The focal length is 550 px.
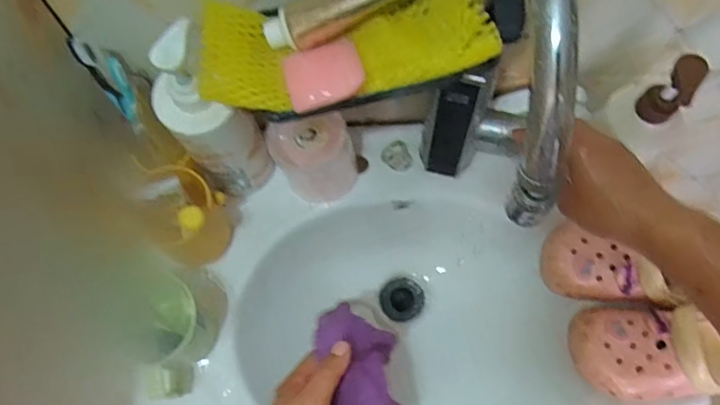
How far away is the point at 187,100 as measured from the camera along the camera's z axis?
457mm

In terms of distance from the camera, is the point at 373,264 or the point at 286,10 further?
the point at 373,264

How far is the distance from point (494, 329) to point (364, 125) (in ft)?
0.98

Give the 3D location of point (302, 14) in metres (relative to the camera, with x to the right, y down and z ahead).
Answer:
(-0.044, -0.142, 0.416)

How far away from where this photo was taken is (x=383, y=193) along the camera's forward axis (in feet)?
2.20

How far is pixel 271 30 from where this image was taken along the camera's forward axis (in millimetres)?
430

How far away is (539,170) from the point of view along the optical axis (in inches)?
10.81

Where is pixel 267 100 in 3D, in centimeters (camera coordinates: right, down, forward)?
(-7.2, -7.9, 42.5)

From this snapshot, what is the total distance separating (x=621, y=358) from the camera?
53.7cm

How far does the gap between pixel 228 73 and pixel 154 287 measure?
25.9 cm

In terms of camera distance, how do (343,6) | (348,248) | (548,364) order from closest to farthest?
(343,6) < (548,364) < (348,248)

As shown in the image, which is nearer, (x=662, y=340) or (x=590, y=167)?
(x=590, y=167)

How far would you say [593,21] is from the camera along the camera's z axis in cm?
49.8

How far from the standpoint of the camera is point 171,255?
57.2 cm

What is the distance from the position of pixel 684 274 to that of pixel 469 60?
0.674ft

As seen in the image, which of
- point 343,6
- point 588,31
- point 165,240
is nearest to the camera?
point 343,6

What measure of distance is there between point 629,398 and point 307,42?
461 millimetres

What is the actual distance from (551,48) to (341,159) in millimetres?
353

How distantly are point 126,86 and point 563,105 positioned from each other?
403 millimetres

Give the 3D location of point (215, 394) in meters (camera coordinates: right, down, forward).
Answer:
(-0.152, 0.201, 0.575)

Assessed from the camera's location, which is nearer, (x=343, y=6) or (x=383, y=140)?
(x=343, y=6)

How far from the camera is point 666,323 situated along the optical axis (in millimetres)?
533

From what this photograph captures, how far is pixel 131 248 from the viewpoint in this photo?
1.782 feet
